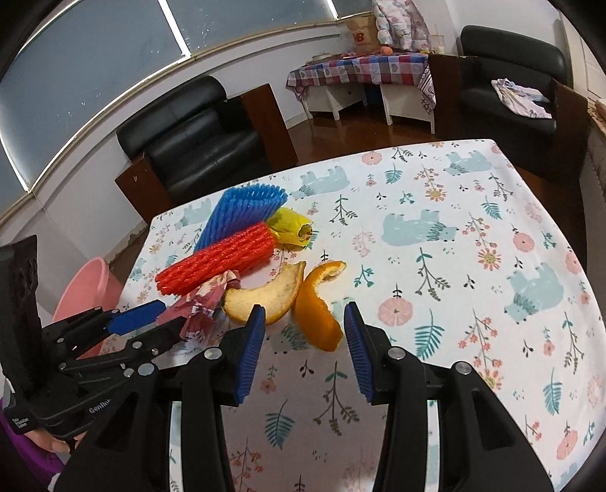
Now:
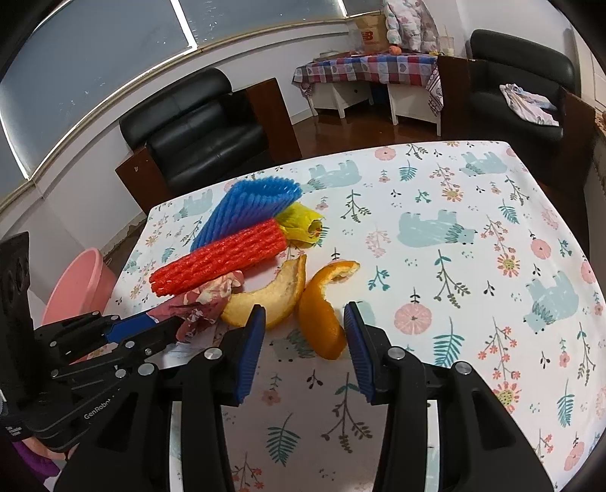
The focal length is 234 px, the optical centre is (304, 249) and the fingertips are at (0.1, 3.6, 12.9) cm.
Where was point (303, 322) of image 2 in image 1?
[298, 318]
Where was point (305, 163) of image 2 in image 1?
[297, 170]
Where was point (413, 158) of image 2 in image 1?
[398, 161]
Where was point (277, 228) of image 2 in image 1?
[266, 229]
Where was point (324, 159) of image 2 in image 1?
[315, 166]
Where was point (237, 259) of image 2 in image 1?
[231, 258]
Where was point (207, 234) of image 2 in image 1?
[205, 239]
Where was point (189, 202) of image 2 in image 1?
[190, 211]
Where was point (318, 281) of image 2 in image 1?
[311, 281]
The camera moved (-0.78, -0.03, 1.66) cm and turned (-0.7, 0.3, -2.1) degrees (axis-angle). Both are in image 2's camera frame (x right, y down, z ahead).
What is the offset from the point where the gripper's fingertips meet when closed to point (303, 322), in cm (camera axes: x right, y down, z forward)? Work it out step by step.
Same point in image 1: (298, 318)
Lens distortion: small
With the camera's turn undone = (298, 318) rotated by (0.7, -0.3, 2.1) degrees = (294, 315)
Parallax in x = 294 - 303 = -9 px, too small to triangulate
Depth ≈ 13.0 cm
Right of the camera ≈ -0.1 cm
Down from the camera ≈ 4.2 cm
Offset = (right, down, depth) - fingertips = (-0.1, 4.2, 13.0) - (0.1, 3.6, 12.9) = (-0.2, 0.6, 0.1) cm
If I closed now, would that point be between the fingertips? yes
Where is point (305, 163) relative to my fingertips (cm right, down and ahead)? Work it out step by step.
Same point in image 1: (297, 170)
Lens distortion: small
With the camera's turn undone = (297, 170) rotated by (0.7, -0.3, 2.1) degrees = (299, 167)
Parallax in x = 299 - 305 = -6 px, too small to triangulate
Depth ≈ 25.6 cm
Right of the camera ≈ 0.2 cm
Down from the camera ≈ -9.9 cm
Offset = (right, down, depth) - fingertips = (0.2, -9.9, 25.6) - (0.1, 3.6, 12.9) = (0.1, -13.5, 12.7) cm
If I closed now, would that point be between the fingertips? no
